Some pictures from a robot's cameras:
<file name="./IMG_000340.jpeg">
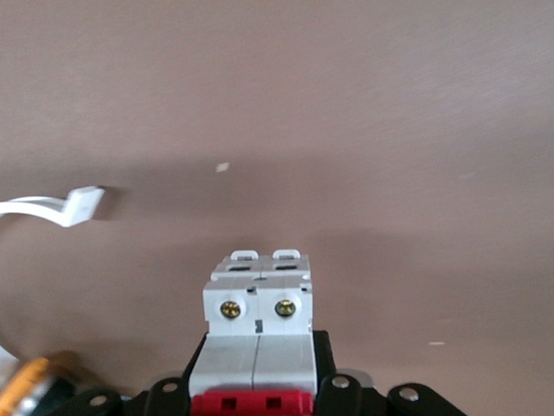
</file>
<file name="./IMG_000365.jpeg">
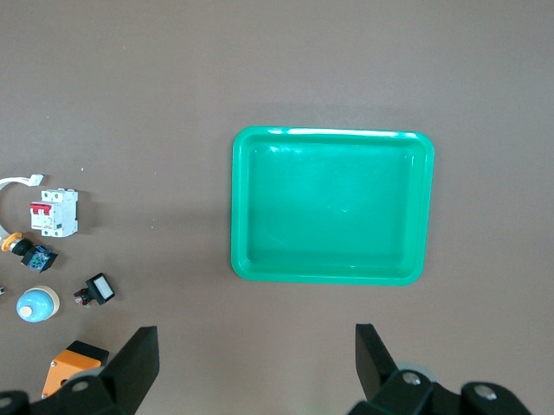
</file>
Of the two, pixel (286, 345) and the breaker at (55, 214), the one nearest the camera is the breaker at (55, 214).
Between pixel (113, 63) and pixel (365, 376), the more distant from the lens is pixel (113, 63).
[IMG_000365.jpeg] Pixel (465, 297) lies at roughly 607 mm from the camera.
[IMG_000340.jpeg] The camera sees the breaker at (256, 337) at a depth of 127 mm.
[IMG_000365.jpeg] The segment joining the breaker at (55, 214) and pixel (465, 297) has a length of 726 mm.
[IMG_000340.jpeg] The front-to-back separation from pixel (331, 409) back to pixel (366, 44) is 95 mm.
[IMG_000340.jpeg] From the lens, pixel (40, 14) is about 210 mm away.
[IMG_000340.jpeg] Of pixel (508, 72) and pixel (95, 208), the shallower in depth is pixel (508, 72).
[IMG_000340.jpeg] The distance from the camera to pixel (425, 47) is 192 mm.
